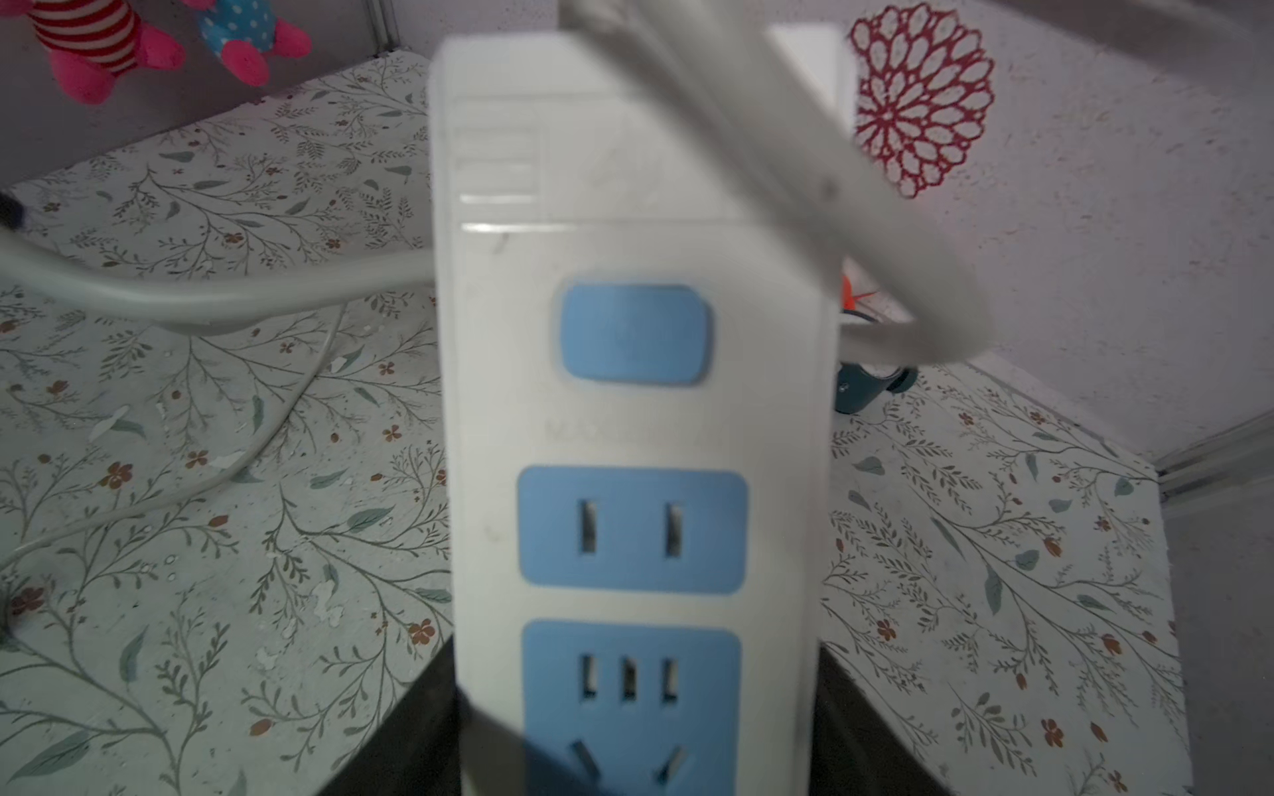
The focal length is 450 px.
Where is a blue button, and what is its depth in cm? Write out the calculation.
Pixel: (634, 330)
Edge pixels: (560, 332), (710, 335)
Apparent size = √((710 - 560)² + (335 - 332)²) = 150 px
True size ≈ 2.0 cm
Depth = focal length · true size / apparent size = 450 · 2.0 / 150 = 6.0 cm
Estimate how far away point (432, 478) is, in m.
0.358
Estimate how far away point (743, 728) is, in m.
0.065
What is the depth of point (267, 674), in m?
0.278
